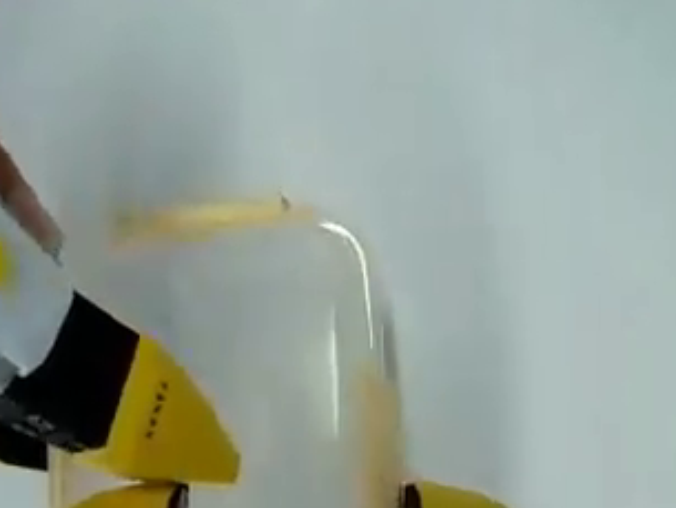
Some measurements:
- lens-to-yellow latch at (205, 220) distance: 9.0 inches.
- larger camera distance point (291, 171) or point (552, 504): Point (291, 171).
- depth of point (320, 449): 7.5 inches.
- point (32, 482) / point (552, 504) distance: 10.5 inches.
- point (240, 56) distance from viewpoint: 10.2 inches.
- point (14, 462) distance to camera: 4.5 inches.
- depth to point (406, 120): 9.2 inches.
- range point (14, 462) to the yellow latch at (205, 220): 5.8 inches.
